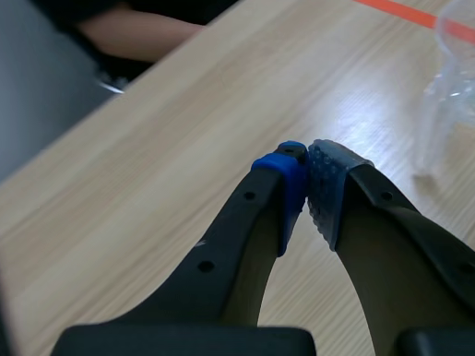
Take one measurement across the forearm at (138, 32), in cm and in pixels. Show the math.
Physical size: about 8.1 cm
Opposite edges: (133, 59), (143, 12)
Apparent size = sqrt((143 - 133)^2 + (59 - 12)^2) = 48 px
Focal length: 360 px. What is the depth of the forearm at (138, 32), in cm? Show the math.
Depth = focal length * physical size / apparent size = 360 * 8.1 / 48 = 60.8 cm
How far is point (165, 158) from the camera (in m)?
0.382
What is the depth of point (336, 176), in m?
0.084
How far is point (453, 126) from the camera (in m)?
0.325
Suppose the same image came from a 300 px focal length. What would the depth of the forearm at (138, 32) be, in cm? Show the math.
Depth = focal length * physical size / apparent size = 300 * 8.1 / 48 = 50.6 cm
